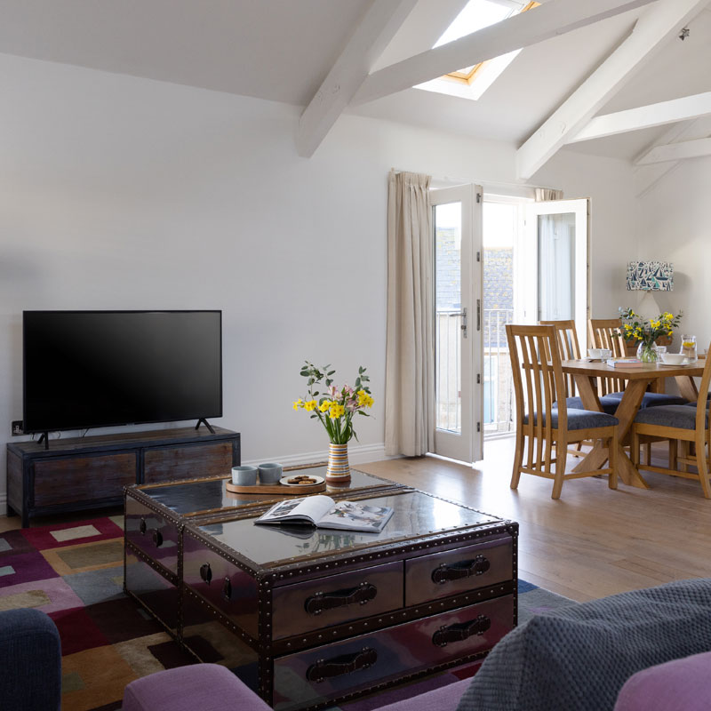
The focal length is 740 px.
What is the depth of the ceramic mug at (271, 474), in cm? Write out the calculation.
Opposite edges: (258, 472), (282, 472)
Real span ≈ 9.7 cm
Span in pixels = 282 - 258 = 24 px
Distance = focal length · real span / span in pixels = 740 · 9.7 / 24 = 299.1 cm
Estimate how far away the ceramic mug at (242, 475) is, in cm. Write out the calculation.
Opposite edges: (231, 475), (257, 475)
Real span ≈ 10.1 cm
Span in pixels = 257 - 231 = 26 px
Distance = focal length · real span / span in pixels = 740 · 10.1 / 26 = 287.5 cm
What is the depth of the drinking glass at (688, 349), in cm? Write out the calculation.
Opposite edges: (688, 335), (690, 360)
Real span ≈ 17.9 cm
Span in pixels = √((690 - 688)² + (360 - 335)²) = 25 px
Distance = focal length · real span / span in pixels = 740 · 17.9 / 25 = 529.8 cm
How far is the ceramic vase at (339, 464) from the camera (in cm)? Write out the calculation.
Opposite edges: (337, 444), (337, 485)
Real span ≈ 16.8 cm
Span in pixels = 485 - 444 = 41 px
Distance = focal length · real span / span in pixels = 740 · 16.8 / 41 = 303.2 cm
